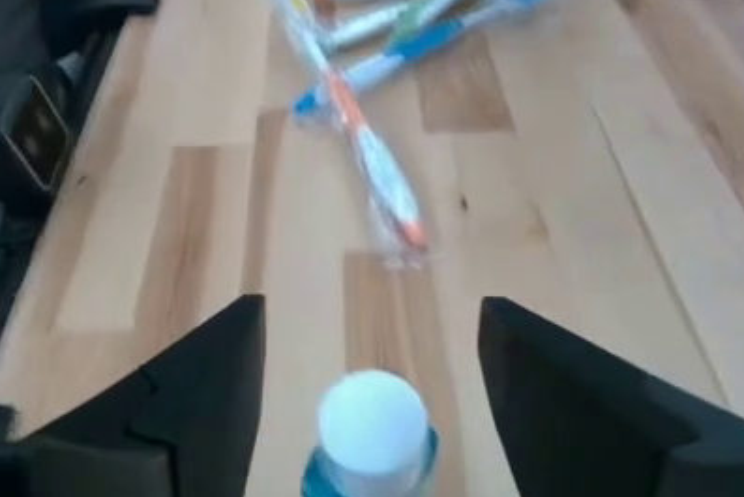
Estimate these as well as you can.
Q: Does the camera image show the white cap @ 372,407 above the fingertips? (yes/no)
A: No.
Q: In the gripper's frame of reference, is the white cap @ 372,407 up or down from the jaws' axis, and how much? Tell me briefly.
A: Shift 26 mm down.
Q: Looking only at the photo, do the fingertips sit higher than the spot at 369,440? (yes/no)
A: Yes.
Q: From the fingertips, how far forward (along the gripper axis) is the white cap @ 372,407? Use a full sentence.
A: Ignoring sideways offset, the white cap @ 372,407 is ahead of the fingertips along the tool axis by 9 mm.
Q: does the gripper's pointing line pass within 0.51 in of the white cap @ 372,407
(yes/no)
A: No.
